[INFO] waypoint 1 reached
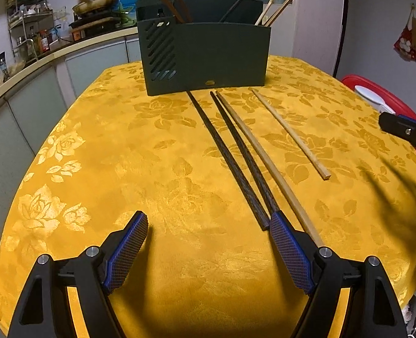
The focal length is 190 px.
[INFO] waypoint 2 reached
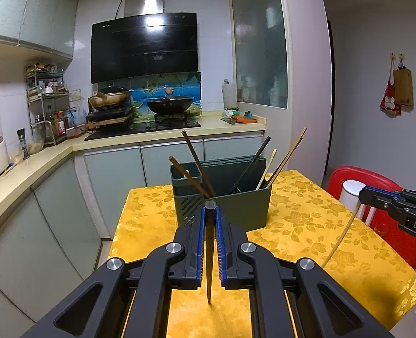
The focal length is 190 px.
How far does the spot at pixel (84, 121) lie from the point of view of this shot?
approx. 1262 mm
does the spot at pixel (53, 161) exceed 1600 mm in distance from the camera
no
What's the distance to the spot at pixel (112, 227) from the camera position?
approx. 1172 mm
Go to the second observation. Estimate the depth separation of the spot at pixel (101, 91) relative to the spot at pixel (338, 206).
approx. 548 mm
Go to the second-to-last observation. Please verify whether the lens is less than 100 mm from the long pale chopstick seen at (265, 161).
no
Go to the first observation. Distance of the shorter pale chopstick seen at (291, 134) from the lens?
approx. 205 mm
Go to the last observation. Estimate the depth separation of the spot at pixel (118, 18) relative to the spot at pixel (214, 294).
approx. 709 mm
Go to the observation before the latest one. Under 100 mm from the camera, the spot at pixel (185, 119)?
no
